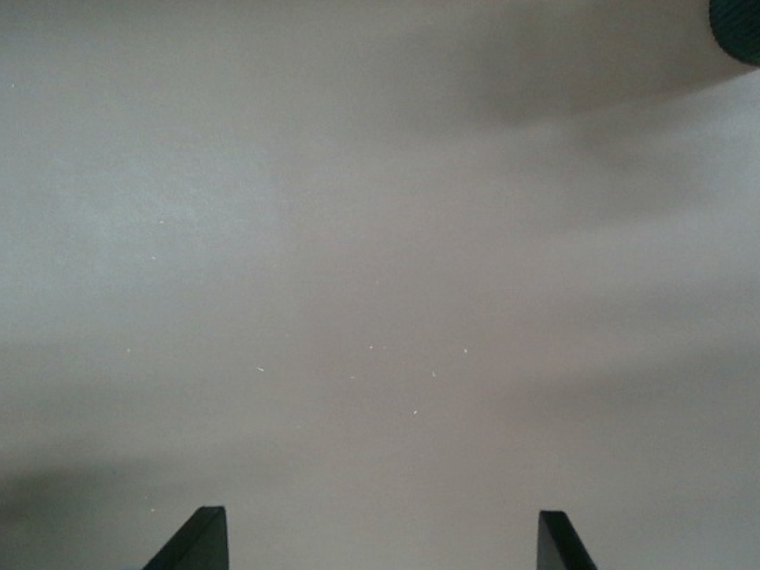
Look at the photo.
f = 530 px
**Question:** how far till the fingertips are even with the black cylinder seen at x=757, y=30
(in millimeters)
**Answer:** 258 mm

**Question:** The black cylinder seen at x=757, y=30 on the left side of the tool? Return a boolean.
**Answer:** False

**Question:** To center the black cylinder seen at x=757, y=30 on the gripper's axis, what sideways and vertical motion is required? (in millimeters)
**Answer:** 264 mm to the right; 256 mm up

